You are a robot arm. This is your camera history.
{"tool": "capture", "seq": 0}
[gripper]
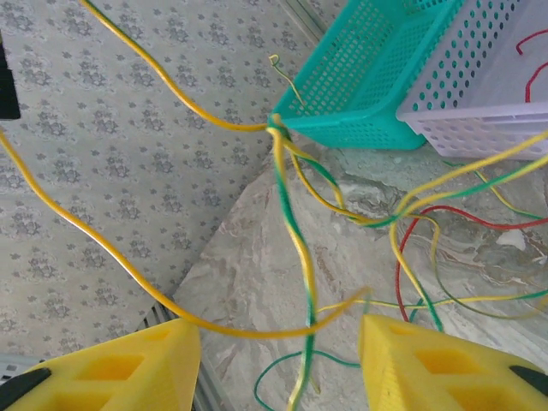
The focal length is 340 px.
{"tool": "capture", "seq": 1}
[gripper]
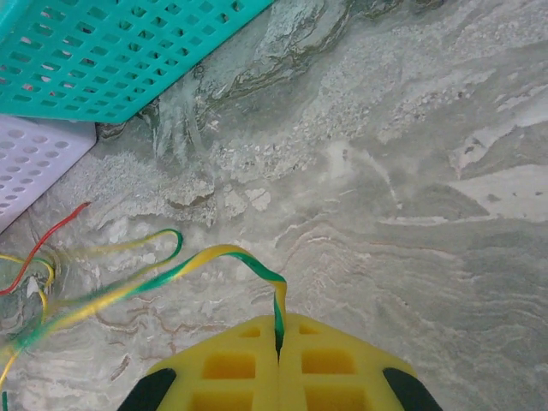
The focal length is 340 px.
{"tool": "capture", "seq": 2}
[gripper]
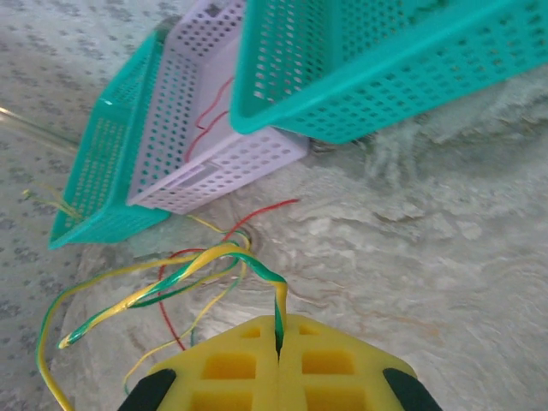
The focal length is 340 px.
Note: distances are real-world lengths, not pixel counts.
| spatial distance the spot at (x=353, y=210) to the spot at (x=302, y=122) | 87 millimetres |
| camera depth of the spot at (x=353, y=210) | 287 millimetres |
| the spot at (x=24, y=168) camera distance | 774 millimetres |
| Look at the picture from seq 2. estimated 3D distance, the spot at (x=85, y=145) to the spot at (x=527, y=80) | 698 millimetres |
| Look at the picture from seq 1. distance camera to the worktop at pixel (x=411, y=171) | 136 millimetres |
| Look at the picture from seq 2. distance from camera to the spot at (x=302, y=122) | 262 millimetres |
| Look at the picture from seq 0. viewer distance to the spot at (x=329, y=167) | 531 millimetres |
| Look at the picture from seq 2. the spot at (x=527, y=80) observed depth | 224 millimetres |
